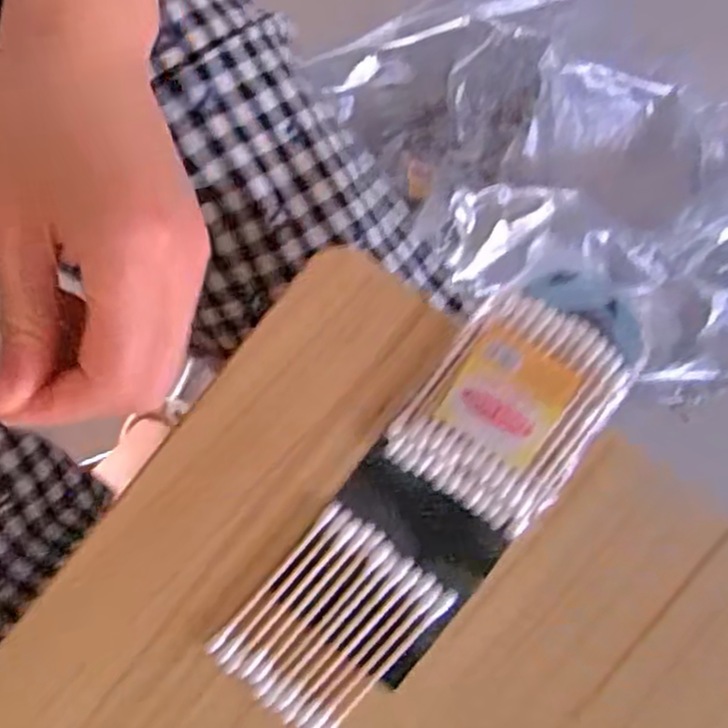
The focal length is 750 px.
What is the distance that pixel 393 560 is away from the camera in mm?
280

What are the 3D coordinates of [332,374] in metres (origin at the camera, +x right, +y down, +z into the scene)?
(-0.016, 0.006, 0.300)

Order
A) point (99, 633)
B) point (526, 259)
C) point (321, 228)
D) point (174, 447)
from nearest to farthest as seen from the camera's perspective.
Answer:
point (99, 633) < point (174, 447) < point (321, 228) < point (526, 259)

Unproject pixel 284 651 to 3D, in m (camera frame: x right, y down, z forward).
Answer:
(-0.031, 0.107, 0.267)

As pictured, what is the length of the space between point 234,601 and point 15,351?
12.4cm

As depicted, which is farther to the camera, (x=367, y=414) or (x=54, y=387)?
(x=367, y=414)

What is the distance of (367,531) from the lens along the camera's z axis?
0.920 ft

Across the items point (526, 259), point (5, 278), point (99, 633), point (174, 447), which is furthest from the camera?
point (526, 259)

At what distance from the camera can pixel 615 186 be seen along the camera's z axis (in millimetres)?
820

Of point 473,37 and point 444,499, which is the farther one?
point 473,37

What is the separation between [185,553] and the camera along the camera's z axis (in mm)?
274

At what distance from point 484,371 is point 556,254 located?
17.05 inches

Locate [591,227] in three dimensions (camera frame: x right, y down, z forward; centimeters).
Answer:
(18.1, -10.9, 69.9)

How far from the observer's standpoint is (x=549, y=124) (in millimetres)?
780

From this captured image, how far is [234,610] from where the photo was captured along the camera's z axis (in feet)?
0.880

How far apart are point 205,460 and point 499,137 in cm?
70.9

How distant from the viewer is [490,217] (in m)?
0.732

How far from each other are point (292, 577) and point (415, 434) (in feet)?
0.235

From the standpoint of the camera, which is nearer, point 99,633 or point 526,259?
point 99,633

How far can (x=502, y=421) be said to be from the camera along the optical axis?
11.65 inches

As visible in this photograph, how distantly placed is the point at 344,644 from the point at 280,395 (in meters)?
0.097

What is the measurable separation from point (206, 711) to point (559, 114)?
0.667 metres

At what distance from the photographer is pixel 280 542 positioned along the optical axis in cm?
27.9
